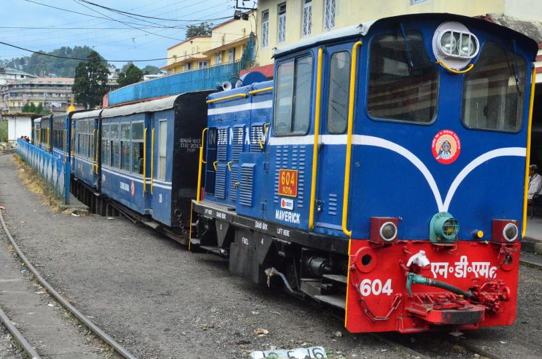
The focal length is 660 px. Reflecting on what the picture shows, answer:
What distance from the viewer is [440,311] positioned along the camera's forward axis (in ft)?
20.4

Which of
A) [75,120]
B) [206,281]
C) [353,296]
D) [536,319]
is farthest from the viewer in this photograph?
[75,120]

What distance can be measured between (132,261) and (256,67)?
14.4m

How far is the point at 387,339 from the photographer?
6.95m

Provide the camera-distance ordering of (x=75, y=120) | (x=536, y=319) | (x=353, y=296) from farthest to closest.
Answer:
(x=75, y=120) > (x=536, y=319) > (x=353, y=296)

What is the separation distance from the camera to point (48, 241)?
45.0 feet

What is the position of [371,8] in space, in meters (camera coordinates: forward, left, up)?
(18.13, -2.76, 4.71)

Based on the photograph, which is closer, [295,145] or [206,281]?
[295,145]

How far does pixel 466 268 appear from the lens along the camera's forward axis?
676 centimetres

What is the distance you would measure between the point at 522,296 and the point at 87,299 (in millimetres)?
5982

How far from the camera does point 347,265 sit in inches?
266

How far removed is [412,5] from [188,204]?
830 cm

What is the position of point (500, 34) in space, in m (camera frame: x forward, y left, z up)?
(6.80, -2.39, 1.51)

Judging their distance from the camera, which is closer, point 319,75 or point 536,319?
point 319,75

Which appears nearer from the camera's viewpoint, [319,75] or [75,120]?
[319,75]

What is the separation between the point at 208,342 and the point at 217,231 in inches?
140

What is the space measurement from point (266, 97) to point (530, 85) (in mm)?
3591

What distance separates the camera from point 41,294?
917 centimetres

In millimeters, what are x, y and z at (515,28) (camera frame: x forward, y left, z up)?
(14131, -5280, 3260)

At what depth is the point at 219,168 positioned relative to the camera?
11167 millimetres

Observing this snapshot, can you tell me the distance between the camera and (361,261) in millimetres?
6328

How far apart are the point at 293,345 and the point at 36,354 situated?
251 centimetres

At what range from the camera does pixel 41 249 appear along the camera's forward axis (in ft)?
41.7
